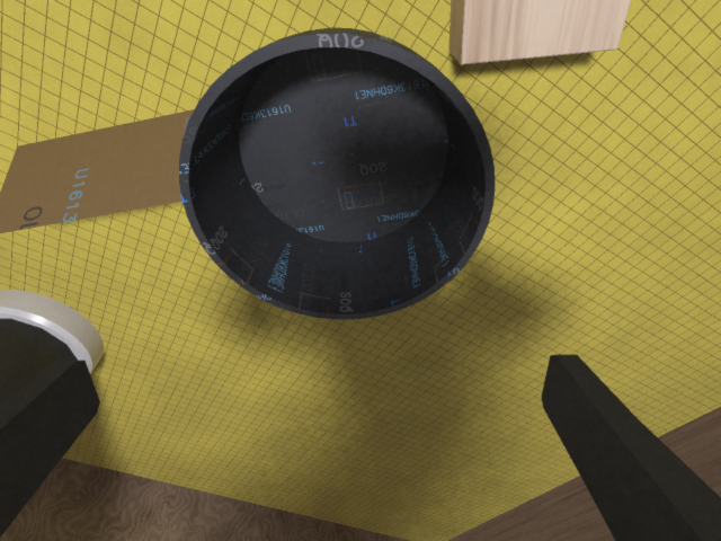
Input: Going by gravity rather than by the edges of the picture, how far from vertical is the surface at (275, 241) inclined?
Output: Approximately 7 degrees.
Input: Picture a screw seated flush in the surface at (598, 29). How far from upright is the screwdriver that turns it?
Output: Approximately 0 degrees.
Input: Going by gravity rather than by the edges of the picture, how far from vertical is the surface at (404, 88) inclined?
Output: Approximately 90 degrees.
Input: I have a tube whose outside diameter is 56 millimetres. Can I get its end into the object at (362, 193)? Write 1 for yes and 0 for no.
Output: 1
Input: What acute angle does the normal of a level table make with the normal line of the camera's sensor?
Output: Approximately 38 degrees.
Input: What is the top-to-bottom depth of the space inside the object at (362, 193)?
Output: Approximately 57 millimetres.
